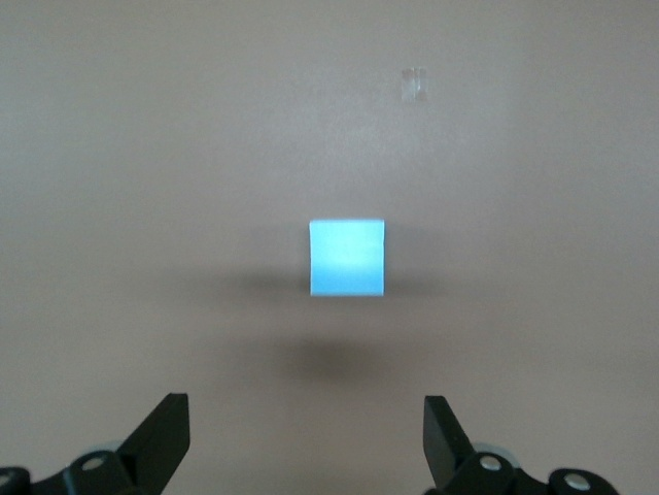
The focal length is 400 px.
1. If the end effector travels 0.12 metres straight along where it's pointed, does it stop short of the light blue block near 346,246? Answer yes or no.
yes
2. Does the light blue block near 346,246 lie on the left-hand or right-hand side of the gripper?
right
